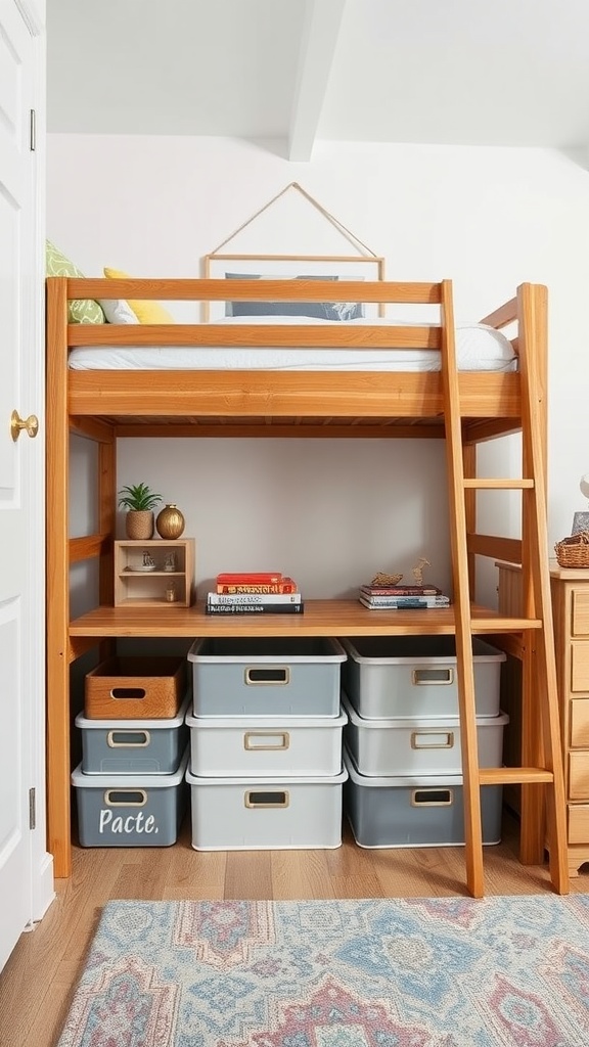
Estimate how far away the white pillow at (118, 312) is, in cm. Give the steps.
Edges: (99, 300), (138, 323)
Physical size ≈ 12.6 cm
Size in the image = √((138 − 99)² + (323 − 300)²) = 45 px
Focal length ≈ 780 px
Distance = focal length × physical size / size in the image = 780 × 12.6 / 45 = 218.4 cm
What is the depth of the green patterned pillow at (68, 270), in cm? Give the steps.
Edges: (48, 241), (90, 325)
Physical size ≈ 25.7 cm
Size in the image = √((90 − 48)² + (325 − 241)²) = 94 px
Distance = focal length × physical size / size in the image = 780 × 25.7 / 94 = 213.3 cm
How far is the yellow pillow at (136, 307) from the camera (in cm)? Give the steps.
Edges: (104, 267), (172, 324)
Physical size ≈ 27.1 cm
Size in the image = √((172 − 104)² + (324 − 267)²) = 89 px
Distance = focal length × physical size / size in the image = 780 × 27.1 / 89 = 237.5 cm
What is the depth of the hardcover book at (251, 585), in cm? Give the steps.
Edges: (215, 583), (295, 584)
Physical size ≈ 25.0 cm
Size in the image = √((295 − 215)² + (584 − 583)²) = 80 px
Distance = focal length × physical size / size in the image = 780 × 25.0 / 80 = 243.8 cm
